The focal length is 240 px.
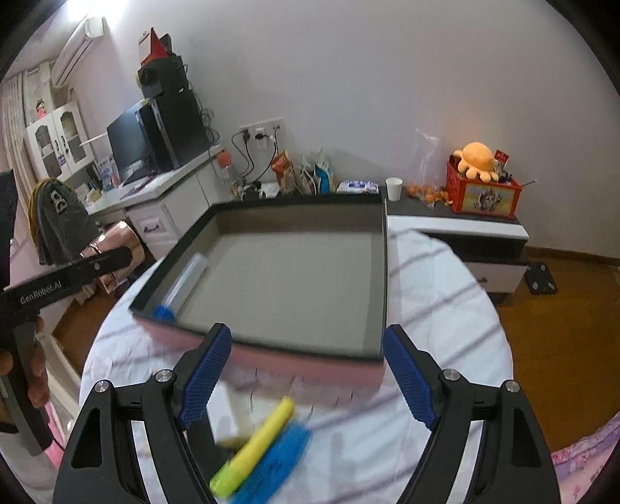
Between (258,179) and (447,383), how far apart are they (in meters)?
1.304

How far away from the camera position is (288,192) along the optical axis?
115.2 cm

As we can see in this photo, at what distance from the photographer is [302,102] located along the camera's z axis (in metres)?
0.903

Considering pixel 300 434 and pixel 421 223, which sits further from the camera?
pixel 421 223

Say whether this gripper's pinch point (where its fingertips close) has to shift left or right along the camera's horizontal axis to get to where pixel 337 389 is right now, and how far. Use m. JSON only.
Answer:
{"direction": "right", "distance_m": 0.026}

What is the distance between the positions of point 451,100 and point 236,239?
103.7 centimetres

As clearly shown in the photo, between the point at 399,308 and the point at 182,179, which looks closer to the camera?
the point at 399,308

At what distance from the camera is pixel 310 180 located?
40.44 inches

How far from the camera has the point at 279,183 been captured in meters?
1.118

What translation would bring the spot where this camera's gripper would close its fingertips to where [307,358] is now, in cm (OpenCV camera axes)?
(0.0, 3.0, 3.4)

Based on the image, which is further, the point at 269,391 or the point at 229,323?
the point at 229,323

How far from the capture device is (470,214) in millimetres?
814

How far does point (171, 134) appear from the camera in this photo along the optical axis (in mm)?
824

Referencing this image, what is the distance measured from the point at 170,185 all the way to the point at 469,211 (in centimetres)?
125.0

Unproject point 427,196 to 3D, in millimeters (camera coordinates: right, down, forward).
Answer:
(528, -296, 907)

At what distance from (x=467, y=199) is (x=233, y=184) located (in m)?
1.081

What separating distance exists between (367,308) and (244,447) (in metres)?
0.177

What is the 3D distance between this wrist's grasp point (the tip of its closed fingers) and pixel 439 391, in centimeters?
7.9

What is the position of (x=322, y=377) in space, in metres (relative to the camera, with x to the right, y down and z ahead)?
(0.014, 0.093, 0.183)

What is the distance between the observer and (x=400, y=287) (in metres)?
0.249

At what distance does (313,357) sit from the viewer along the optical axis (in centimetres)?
16.0

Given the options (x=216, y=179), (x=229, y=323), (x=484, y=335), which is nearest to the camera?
(x=484, y=335)

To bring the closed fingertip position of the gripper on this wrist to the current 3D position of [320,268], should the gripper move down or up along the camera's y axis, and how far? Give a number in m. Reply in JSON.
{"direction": "up", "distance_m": 0.032}

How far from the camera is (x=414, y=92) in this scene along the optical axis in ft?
2.391

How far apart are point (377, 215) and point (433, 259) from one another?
9.9 centimetres

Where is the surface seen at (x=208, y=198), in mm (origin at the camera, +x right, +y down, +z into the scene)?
(-480, -331, 1082)

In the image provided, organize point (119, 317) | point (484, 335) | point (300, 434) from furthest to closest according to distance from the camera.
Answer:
point (119, 317)
point (484, 335)
point (300, 434)
